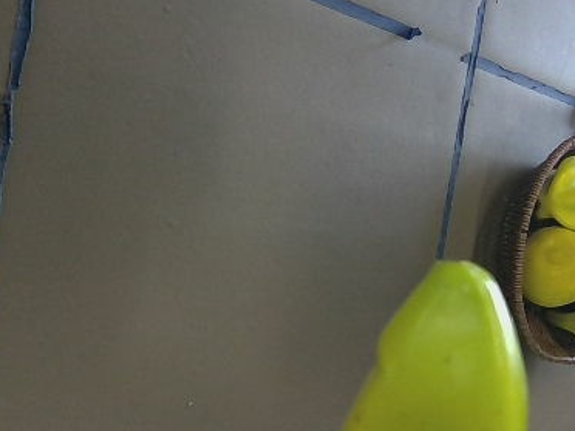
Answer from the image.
Checking the spot at (251,76) against the spot at (377,87), the farther from the camera turns out to be the spot at (377,87).
Comparing how far the spot at (509,88) and the spot at (481,351) are from the camera, the nearer is the spot at (481,351).
The spot at (79,252) and the spot at (456,329) differ in depth, and the closer of them is the spot at (456,329).
The straight-line distance between the spot at (79,252) and the spot at (251,76) is 15 cm.
